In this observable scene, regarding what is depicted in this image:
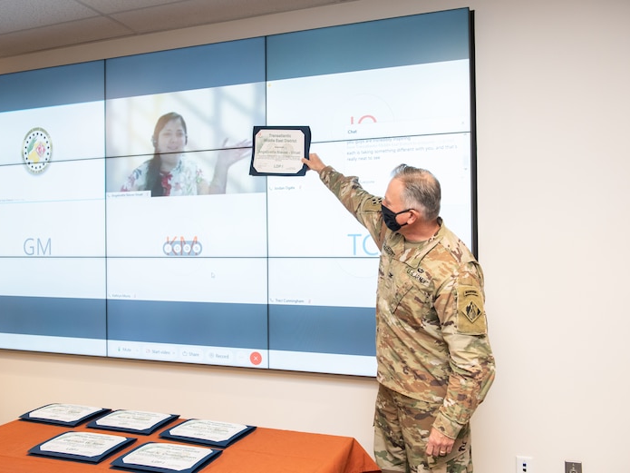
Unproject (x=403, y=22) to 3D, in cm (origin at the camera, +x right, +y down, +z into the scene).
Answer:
(45, -109, 266)

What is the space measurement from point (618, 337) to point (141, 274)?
2569 millimetres

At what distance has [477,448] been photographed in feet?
8.58

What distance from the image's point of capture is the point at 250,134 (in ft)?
9.61

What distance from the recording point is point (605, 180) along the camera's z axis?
2.45 metres

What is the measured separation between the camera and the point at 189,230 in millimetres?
3051

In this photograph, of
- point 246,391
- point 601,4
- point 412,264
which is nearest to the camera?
point 412,264

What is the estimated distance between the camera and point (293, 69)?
2836mm

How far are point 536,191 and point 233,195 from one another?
159 centimetres

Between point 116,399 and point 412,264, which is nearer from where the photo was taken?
point 412,264

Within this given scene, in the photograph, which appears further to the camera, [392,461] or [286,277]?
[286,277]

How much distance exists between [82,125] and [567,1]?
9.26 ft

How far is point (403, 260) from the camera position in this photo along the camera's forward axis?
2.01 metres

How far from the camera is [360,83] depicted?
8.98ft

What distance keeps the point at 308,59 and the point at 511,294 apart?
5.28 ft

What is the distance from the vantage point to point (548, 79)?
252cm

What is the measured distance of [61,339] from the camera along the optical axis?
3305 millimetres

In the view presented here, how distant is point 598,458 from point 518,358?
1.86ft

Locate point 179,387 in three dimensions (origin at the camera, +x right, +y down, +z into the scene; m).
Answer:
(-0.82, 0.91, 3.13)

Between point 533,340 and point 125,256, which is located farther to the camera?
point 125,256

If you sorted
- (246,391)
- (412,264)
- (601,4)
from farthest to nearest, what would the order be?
(246,391)
(601,4)
(412,264)

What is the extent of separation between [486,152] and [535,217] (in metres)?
0.39

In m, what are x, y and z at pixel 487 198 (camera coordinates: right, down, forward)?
(0.85, -0.19, 2.60)
